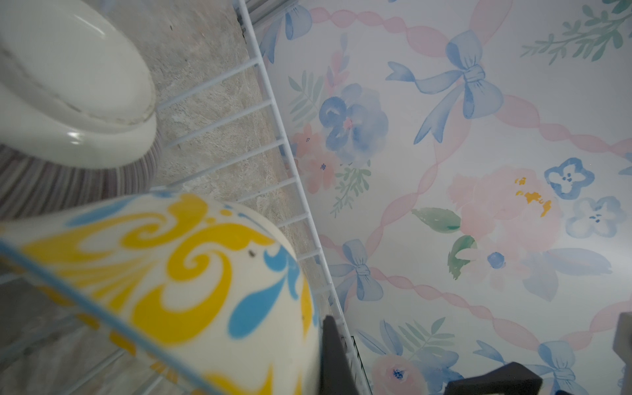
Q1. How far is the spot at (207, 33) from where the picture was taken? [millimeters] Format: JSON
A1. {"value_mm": 308}

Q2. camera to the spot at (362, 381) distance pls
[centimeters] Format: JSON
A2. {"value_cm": 52.0}

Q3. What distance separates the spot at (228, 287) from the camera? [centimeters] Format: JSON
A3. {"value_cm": 5.3}

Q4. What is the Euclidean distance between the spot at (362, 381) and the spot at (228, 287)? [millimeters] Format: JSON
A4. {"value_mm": 615}

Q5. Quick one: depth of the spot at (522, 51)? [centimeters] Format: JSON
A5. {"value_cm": 37.0}

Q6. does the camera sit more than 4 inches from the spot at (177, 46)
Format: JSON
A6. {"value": true}

